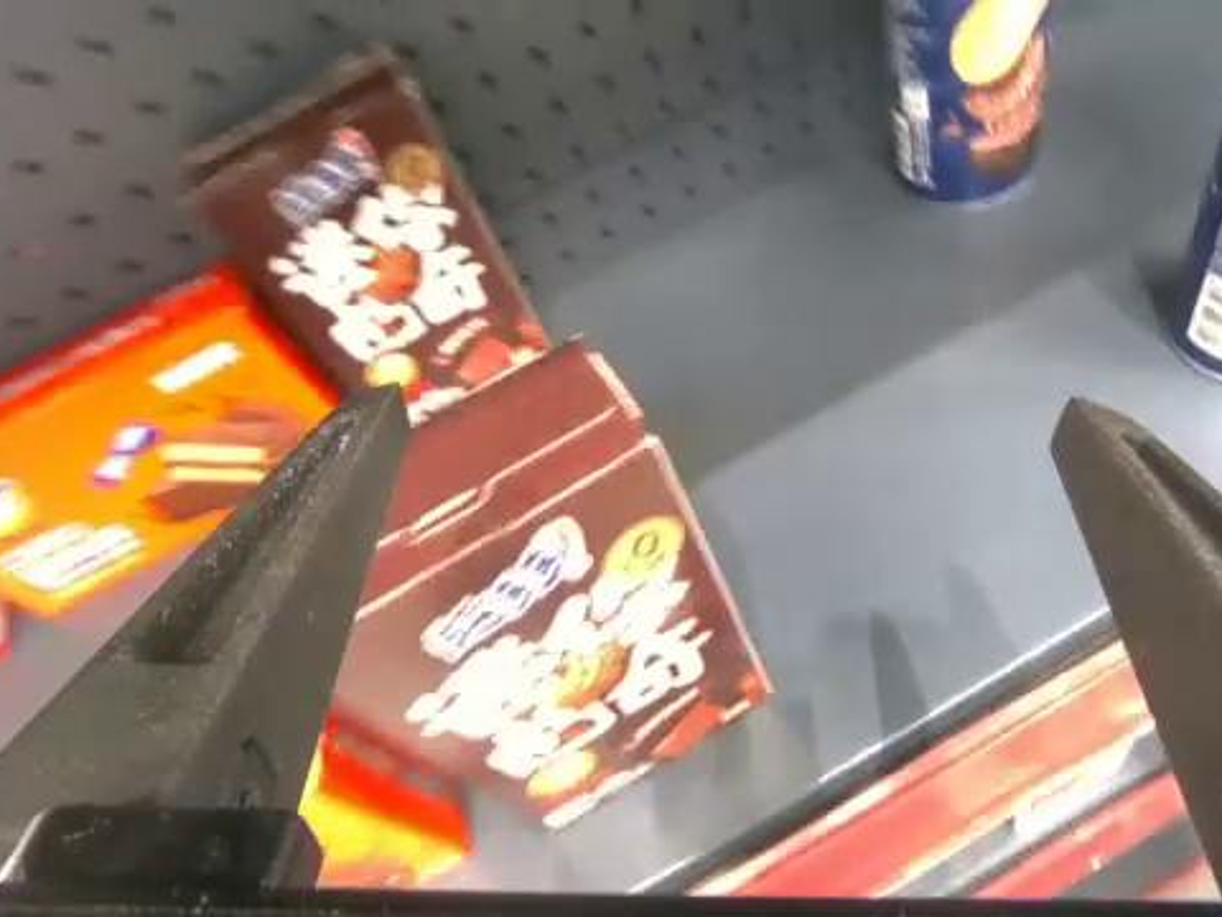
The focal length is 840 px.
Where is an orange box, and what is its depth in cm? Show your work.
Pixel: (80, 469)
Endpoints: (39, 360), (146, 563)
Size in the image = √((146 - 39)² + (563 - 360)²) = 229 px
Actual size ≈ 10.7 cm
Depth = focal length × actual size / size in the image = 840 × 10.7 / 229 = 39.2 cm
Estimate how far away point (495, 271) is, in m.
0.38
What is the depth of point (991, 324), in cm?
36.9
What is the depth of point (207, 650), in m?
0.08
